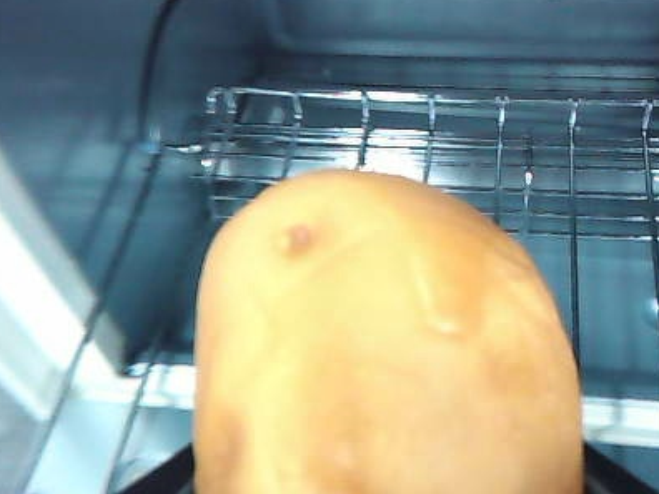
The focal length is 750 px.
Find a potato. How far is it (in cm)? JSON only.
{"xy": [390, 451], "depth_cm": 8.4}
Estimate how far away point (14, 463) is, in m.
0.282
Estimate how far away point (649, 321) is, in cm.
29.5
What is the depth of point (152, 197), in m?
0.251
